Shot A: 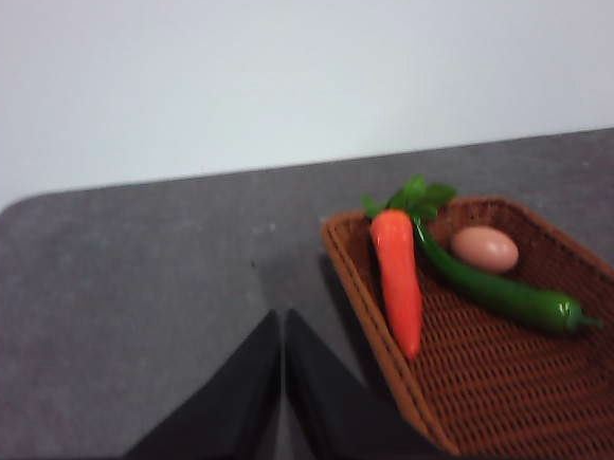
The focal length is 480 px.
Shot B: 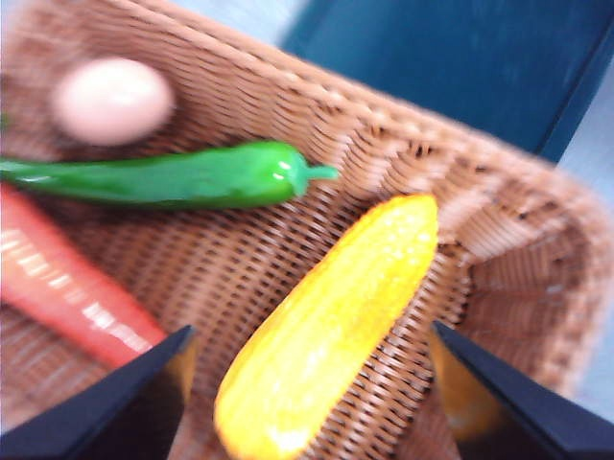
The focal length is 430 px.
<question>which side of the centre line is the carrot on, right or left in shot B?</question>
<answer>left</answer>
